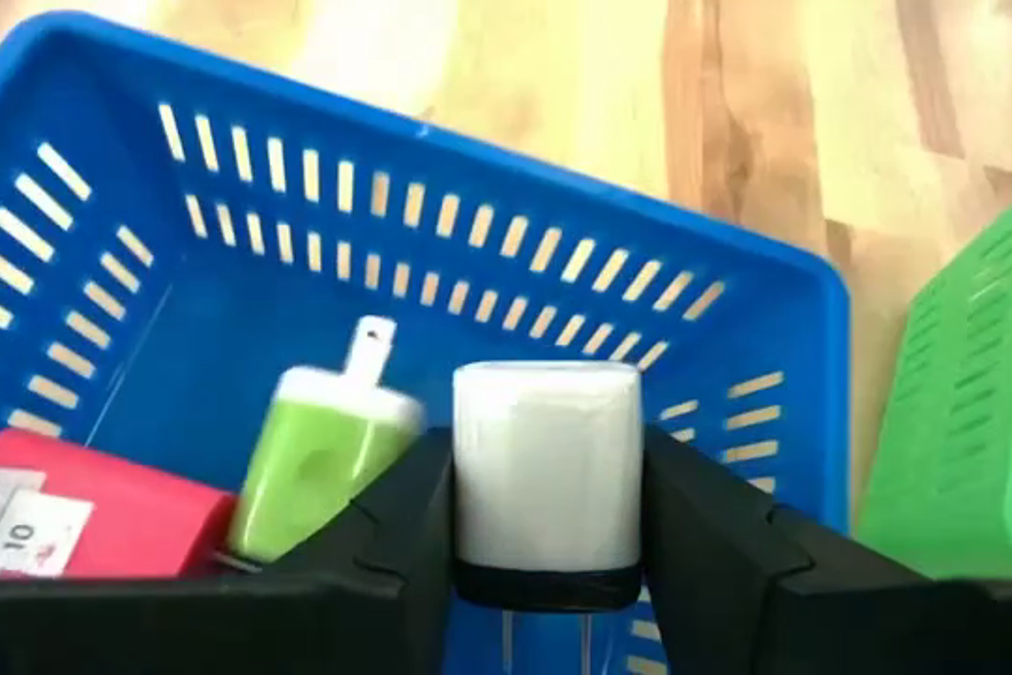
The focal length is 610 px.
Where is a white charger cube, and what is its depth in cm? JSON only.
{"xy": [548, 460], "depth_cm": 8.4}
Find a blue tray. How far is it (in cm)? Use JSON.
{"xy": [769, 302], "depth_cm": 11.9}
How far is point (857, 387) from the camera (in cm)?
17.5
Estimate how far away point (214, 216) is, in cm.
13.9
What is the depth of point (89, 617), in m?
0.035
